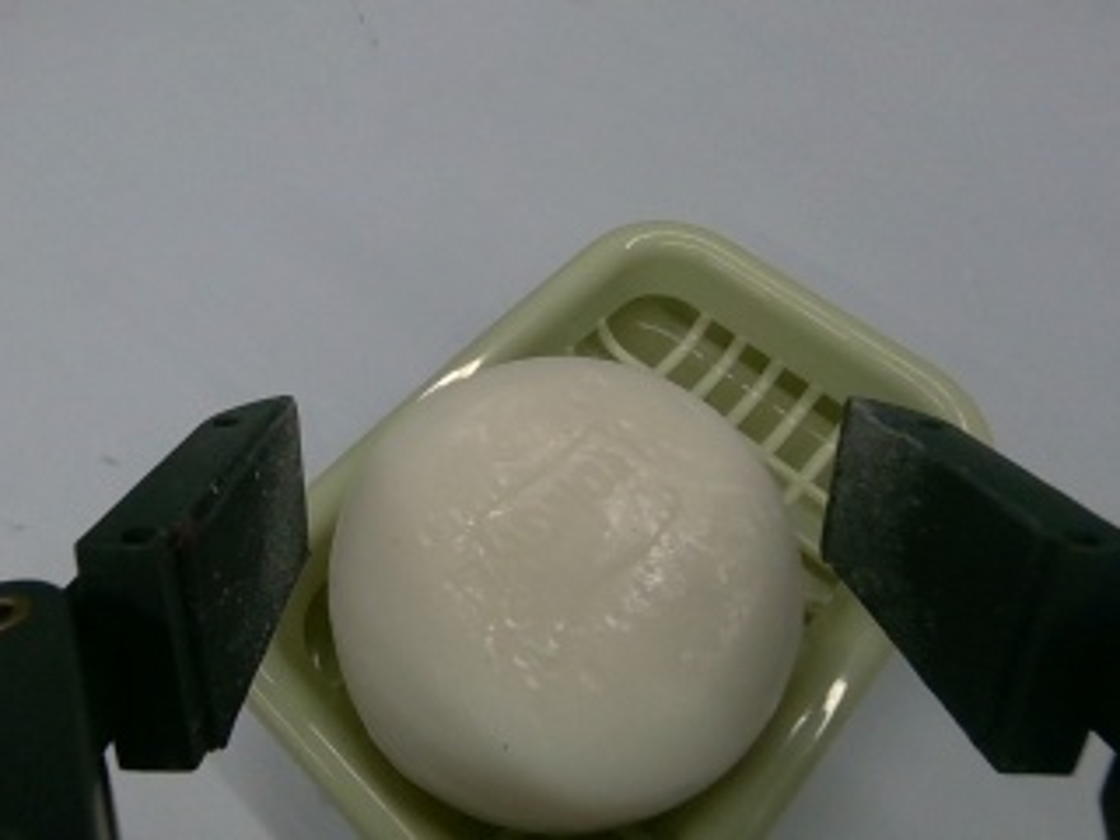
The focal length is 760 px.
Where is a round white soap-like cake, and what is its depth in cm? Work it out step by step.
Pixel: (568, 593)
Edges: (337, 650), (788, 537)
Span in pixels = sqrt((788 - 337)^2 + (650 - 537)^2) = 465 px
Physical span ≈ 6.3 cm
Distance from the camera = focal length * physical span / span in pixels = 760 * 6.3 / 465 = 10.3 cm
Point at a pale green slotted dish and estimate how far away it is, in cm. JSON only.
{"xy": [666, 302], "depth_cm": 16.0}
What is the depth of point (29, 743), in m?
0.050
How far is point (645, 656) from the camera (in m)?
0.095
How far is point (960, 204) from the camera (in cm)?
20.1
